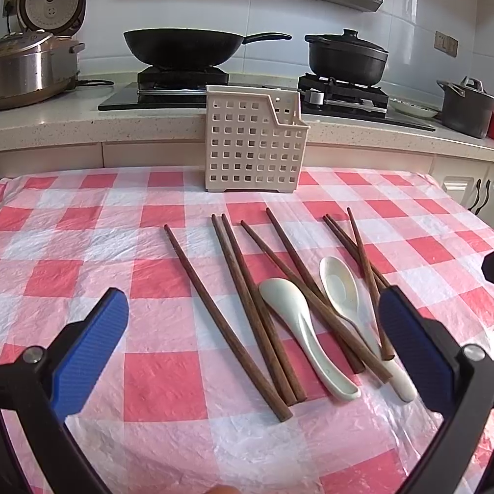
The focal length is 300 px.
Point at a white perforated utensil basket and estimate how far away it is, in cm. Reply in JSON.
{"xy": [256, 131], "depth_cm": 40.8}
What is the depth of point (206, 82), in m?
0.656
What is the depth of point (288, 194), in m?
0.464
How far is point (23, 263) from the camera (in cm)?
25.2
